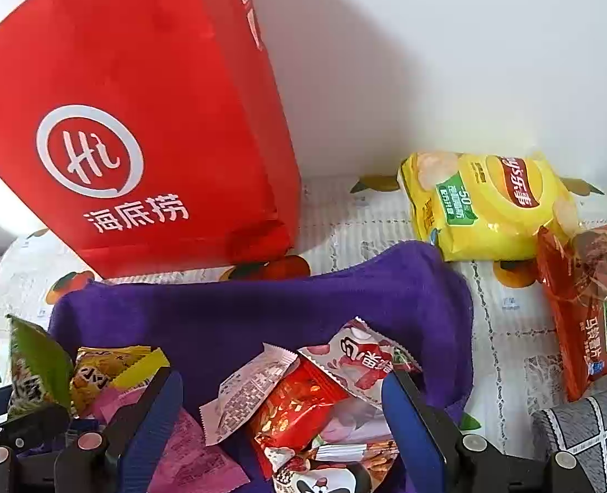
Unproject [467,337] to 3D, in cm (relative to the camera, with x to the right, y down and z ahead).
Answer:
(11.6, 6.1, 21.4)

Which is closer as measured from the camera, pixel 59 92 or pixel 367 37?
pixel 59 92

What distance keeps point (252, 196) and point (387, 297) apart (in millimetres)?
114

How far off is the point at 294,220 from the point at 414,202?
0.344ft

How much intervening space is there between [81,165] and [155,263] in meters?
0.127

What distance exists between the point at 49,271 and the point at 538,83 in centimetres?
60.0

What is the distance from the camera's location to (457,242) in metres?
0.241

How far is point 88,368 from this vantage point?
0.204 metres

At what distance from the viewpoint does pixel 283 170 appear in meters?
0.269

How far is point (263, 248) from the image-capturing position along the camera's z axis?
0.282 m

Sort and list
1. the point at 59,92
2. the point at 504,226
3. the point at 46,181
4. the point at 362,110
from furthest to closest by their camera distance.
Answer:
the point at 362,110
the point at 504,226
the point at 46,181
the point at 59,92

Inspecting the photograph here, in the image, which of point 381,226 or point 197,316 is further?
point 381,226

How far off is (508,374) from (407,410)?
6.64 inches

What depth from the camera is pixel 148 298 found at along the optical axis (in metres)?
0.259

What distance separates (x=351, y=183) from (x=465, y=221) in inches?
5.55

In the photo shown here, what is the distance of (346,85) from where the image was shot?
0.277m

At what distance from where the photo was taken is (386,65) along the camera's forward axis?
258 millimetres

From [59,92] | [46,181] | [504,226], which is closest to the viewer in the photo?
[59,92]

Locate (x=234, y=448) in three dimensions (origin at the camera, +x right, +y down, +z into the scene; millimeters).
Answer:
(-45, 135, 197)

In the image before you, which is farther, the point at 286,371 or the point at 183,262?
the point at 183,262

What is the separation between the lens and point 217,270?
12.02 inches

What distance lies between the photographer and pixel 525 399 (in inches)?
7.35

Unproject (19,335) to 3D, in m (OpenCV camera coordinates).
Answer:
(-0.182, 0.052, 0.157)
